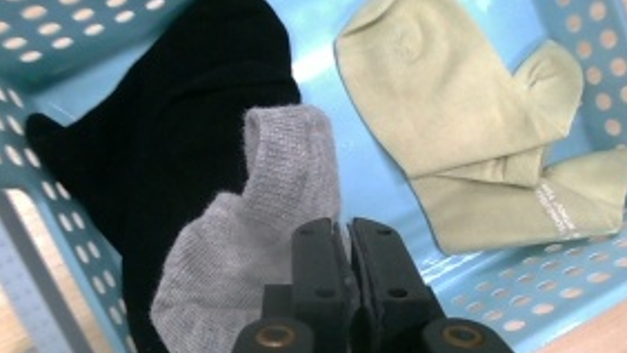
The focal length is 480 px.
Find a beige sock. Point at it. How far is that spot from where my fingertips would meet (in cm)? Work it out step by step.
Where the fingertips would meet: at (337, 260), depth ≈ 11.4 cm
Beige sock: at (463, 120), depth ≈ 25.4 cm
Ahead = object depth - fingertip depth = 25.4 - 11.4 = 14.0 cm
Right of the fingertips ≈ 7.9 cm
Down from the fingertips ≈ -6.5 cm
Total distance = √(ahead² + right² + down²) = √(14.0² + 7.9² + (-6.5)²) = 17.3 cm
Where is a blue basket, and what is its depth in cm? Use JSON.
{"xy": [12, 38], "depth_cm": 19.2}
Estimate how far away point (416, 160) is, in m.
0.26
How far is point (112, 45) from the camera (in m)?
0.23
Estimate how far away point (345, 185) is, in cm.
25.9
